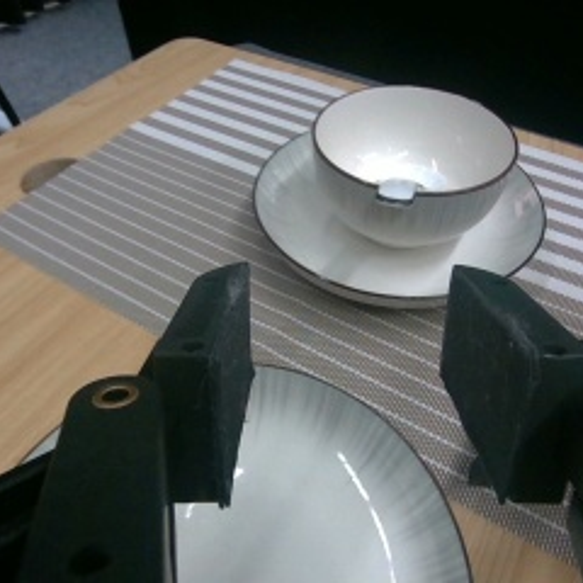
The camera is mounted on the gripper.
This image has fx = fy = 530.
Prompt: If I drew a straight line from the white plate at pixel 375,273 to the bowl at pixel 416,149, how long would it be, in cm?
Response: 9.0 centimetres.

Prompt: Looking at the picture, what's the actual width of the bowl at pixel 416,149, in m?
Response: 0.108 metres.

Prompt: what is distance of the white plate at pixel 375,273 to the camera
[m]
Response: 0.318 metres.

